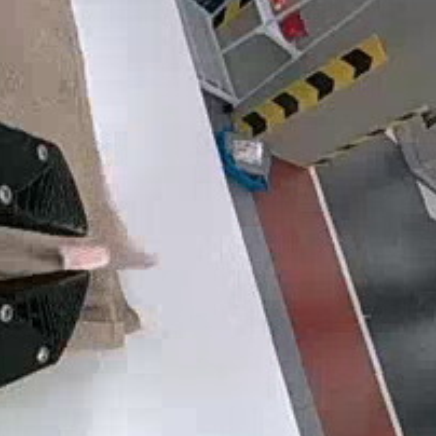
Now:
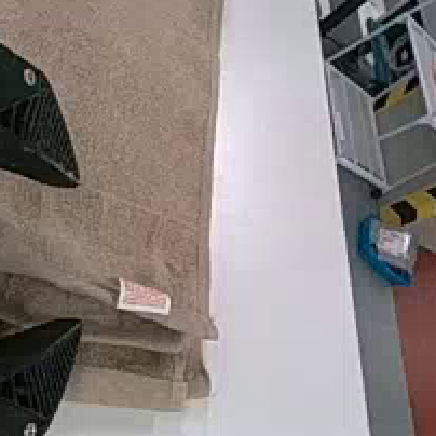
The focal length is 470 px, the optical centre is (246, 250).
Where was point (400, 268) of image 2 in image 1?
[256, 174]
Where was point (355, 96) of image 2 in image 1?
[194, 13]
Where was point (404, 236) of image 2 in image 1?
[256, 144]
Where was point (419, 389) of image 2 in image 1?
[288, 280]
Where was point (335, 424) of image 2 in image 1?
[212, 214]
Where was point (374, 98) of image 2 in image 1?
[212, 13]
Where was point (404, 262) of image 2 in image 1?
[259, 168]
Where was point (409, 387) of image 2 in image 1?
[278, 280]
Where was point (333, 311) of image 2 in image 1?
[198, 138]
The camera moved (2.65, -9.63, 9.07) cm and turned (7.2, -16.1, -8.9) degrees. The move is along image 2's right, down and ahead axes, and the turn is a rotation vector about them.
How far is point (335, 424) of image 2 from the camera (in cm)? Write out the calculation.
Match in image 1: (212, 214)
Lens distortion: small
With the camera's turn undone = (212, 214) rotated by (-7.2, 16.1, 8.9) degrees = (347, 279)
Disparity in y = 279 - 424 = -145 px
Pixels from centre = 279 - 250 = 29 px
Depth = (focal length * move down - pixels from centre * move ahead) / disparity = (470 * (-9.63) - 29 * 9.07) / (-145) = (-4526.1 - 263.03) / (-145) = -4789.13 / (-145) = 33.0 cm
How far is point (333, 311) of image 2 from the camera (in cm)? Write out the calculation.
Match in image 1: (198, 138)
Lens distortion: small
With the camera's turn undone = (198, 138) rotated by (-7.2, 16.1, 8.9) degrees = (344, 202)
Disparity in y = 202 - 311 = -109 px
Pixels from centre = 202 - 250 = -48 px
Depth = (focal length * move down - pixels from centre * move ahead) / disparity = (470 * (-9.63) - (-48) * 9.07) / (-109) = (-4526.1 - (-435.36)) / (-109) = -4090.74 / (-109) = 37.5 cm
